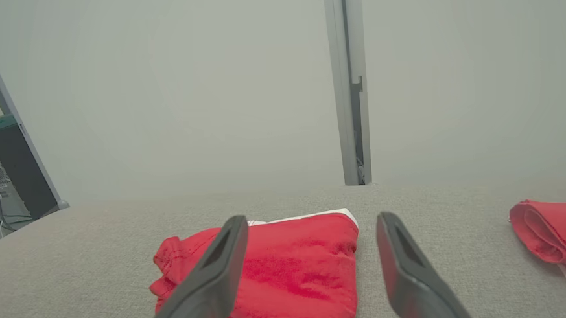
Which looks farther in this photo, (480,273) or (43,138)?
(43,138)

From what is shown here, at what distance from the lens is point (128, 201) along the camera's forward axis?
626 mm

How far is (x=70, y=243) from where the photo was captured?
47.5 cm

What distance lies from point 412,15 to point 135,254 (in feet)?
2.158

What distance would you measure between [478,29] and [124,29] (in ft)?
2.642

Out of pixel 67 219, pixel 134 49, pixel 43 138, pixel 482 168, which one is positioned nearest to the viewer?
pixel 67 219

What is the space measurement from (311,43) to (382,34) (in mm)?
155

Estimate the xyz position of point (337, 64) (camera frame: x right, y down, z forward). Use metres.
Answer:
(0.124, -0.213, 0.744)

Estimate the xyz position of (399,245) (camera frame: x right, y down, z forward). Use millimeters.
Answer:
(33, 25, 88)

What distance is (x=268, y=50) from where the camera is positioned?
770 mm

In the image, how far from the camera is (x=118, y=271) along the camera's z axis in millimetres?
372

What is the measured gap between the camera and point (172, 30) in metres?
0.815

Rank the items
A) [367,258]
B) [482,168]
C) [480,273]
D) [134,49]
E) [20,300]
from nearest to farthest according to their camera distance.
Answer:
[480,273], [367,258], [20,300], [482,168], [134,49]

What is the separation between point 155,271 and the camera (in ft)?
1.168

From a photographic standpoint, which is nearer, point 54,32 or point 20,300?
point 20,300

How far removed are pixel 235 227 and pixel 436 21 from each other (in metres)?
0.703

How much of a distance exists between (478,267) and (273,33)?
0.648 m

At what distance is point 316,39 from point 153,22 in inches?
15.57

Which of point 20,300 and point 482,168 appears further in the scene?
point 482,168

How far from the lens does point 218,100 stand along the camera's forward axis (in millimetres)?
845

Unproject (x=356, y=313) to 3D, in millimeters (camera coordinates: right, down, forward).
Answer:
(59, 125, 243)

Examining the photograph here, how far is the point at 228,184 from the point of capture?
925mm

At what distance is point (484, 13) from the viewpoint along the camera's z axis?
24.28 inches
